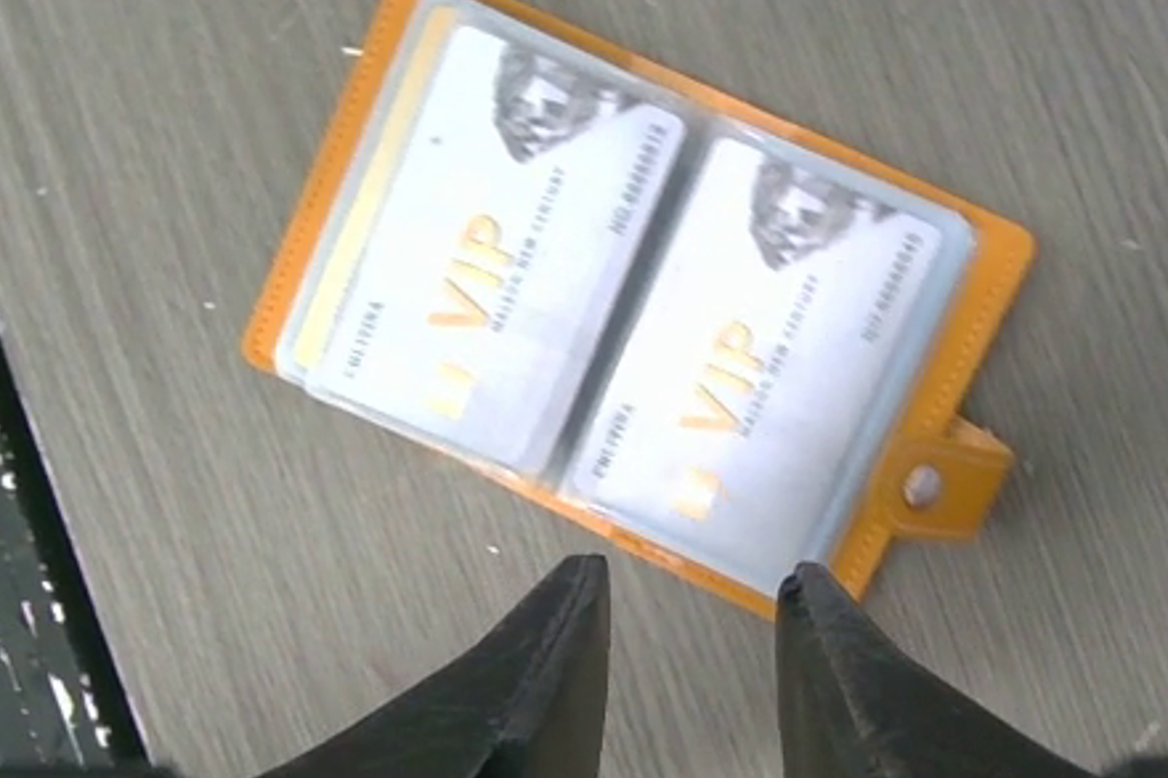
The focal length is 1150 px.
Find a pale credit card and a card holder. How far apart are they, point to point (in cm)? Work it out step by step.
Pale credit card: pixel (803, 280), depth ~ 24.9 cm
Card holder: pixel (633, 293), depth ~ 25.5 cm
Difference in the image plane ~ 3.7 cm
Depth difference = 25.5 - 24.9 = 0.6 cm
Distance = sqrt(difference in the image plane**2 + depth difference**2) = sqrt(3.7**2 + 0.6**2) = 3.7 cm
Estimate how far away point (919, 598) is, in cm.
26.3
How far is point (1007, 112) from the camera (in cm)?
25.2
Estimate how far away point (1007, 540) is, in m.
0.26
